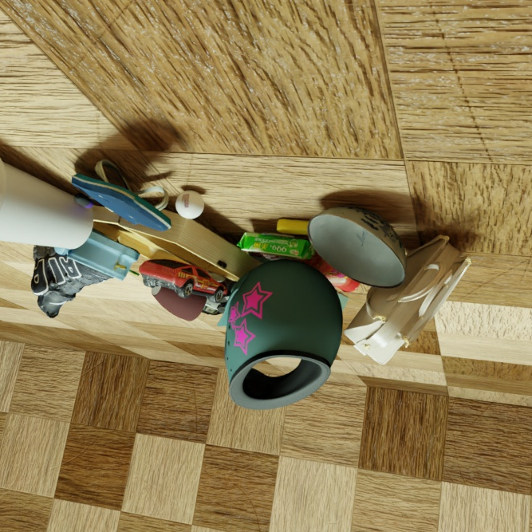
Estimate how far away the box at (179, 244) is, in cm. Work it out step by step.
Edge pixels: (92, 214), (260, 262)
Actual size parallel to the image plane ≈ 28.9 cm
Size in pixels = sqrt((260 - 92)^2 + (262 - 214)^2) = 175 px
Focal length ≈ 730 px
Distance = focal length * actual size / size in pixels = 730 * 28.9 / 175 = 120.6 cm
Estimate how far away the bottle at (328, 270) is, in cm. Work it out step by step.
Edge pixels: (307, 259), (354, 291)
Actual size parallel to the image plane ≈ 9.7 cm
Size in pixels = sqrt((354 - 307)^2 + (291 - 259)^2) = 57 px
Distance = focal length * actual size / size in pixels = 730 * 9.7 / 57 = 124.2 cm
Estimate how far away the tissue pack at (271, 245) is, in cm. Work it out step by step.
Edge pixels: (237, 243), (314, 252)
Actual size parallel to the image plane ≈ 12.3 cm
Size in pixels = sqrt((314 - 237)^2 + (252 - 243)^2) = 78 px
Distance = focal length * actual size / size in pixels = 730 * 12.3 / 78 = 115.1 cm
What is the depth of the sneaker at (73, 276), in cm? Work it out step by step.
Edge pixels: (31, 277), (110, 277)
Actual size parallel to the image plane ≈ 14.8 cm
Size in pixels = 110 - 31 = 79 px
Distance = focal length * actual size / size in pixels = 730 * 14.8 / 79 = 136.8 cm
